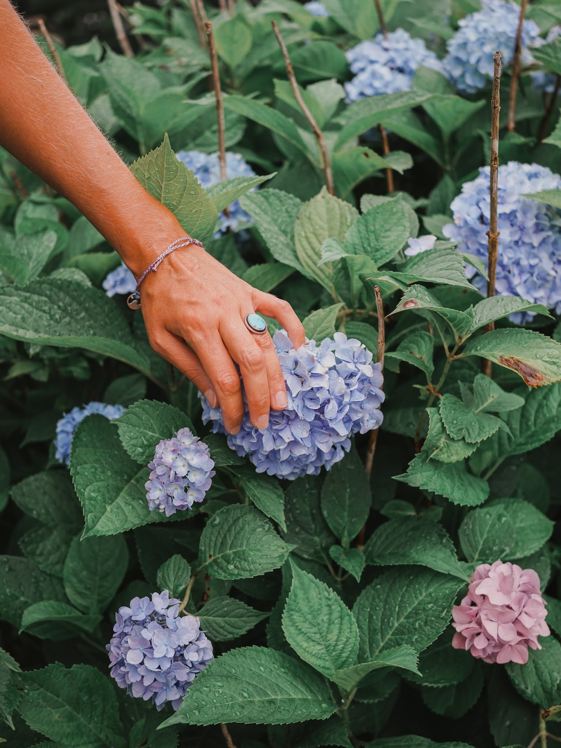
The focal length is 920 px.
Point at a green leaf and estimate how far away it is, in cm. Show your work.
Pixel: (255, 690)
Endpoints: (183, 699), (327, 687)
Apparent span = √((327 - 183)² + (699 - 687)²) = 144 px
Real span ≈ 13.0 cm
Distance from the camera = focal length · real span / apparent span = 920 · 13.0 / 144 = 83.1 cm
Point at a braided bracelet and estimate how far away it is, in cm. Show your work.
Pixel: (154, 267)
Endpoints: (126, 302), (187, 236)
Apparent span = √((187 - 126)² + (302 - 236)²) = 90 px
Real span ≈ 8.4 cm
Distance from the camera = focal length · real span / apparent span = 920 · 8.4 / 90 = 85.9 cm
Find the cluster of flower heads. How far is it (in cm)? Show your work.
Pixel: (312, 408)
Endpoints: (251, 460), (370, 355)
Apparent span = √((370 - 251)² + (460 - 355)²) = 159 px
Real span ≈ 14.6 cm
Distance from the camera = focal length · real span / apparent span = 920 · 14.6 / 159 = 84.5 cm
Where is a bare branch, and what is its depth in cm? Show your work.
Pixel: (306, 111)
Endpoints: (274, 21), (334, 193)
Apparent span = √((334 - 274)² + (193 - 21)²) = 182 px
Real span ≈ 21.7 cm
Distance from the camera = focal length · real span / apparent span = 920 · 21.7 / 182 = 109.7 cm
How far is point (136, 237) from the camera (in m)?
0.865
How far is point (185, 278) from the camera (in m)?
0.837
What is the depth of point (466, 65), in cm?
125.4
